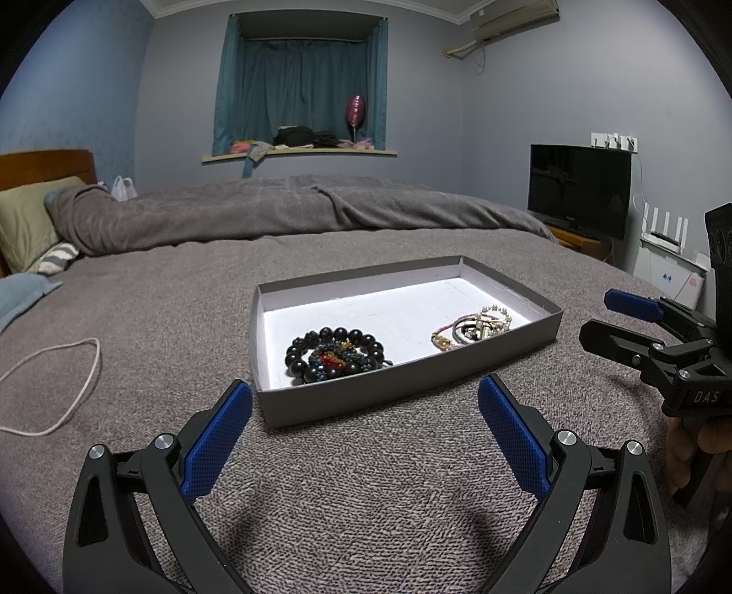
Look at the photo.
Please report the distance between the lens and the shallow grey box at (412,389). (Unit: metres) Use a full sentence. Along the camera's viewing axis, the shallow grey box at (412,389) is 0.198m out.
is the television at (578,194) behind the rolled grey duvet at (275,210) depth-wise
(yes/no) yes
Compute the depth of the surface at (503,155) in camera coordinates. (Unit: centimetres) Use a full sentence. The surface at (503,155) is at a depth of 188.7cm.
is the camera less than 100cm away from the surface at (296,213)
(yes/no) yes
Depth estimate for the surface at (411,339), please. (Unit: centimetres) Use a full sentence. The surface at (411,339) sits 27.5cm from the camera.
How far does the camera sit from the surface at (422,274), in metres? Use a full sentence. Along the camera's viewing axis, the surface at (422,274) is 0.393m out.
